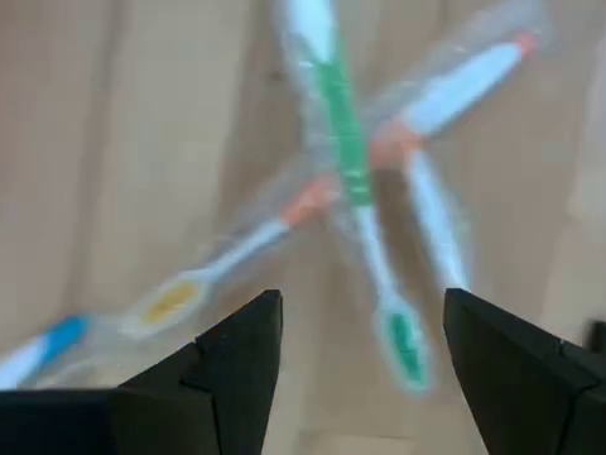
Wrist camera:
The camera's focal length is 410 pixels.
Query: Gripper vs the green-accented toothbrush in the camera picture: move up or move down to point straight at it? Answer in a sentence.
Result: Camera frame says up.
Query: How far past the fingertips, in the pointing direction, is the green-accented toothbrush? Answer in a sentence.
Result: The green-accented toothbrush is 48 millimetres ahead.
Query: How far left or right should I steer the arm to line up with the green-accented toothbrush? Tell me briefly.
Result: 5 millimetres left or so.
